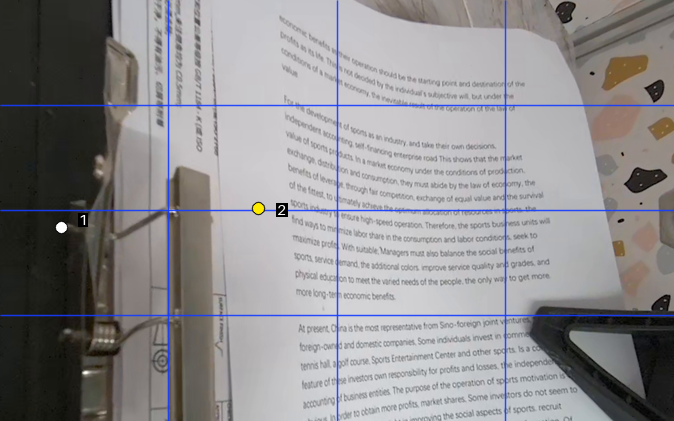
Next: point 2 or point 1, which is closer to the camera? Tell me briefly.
Of point 2 and point 1, nearest the camera position is point 1.
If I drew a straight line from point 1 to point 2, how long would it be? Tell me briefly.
Point 1 and point 2 are 6.8 cm apart.
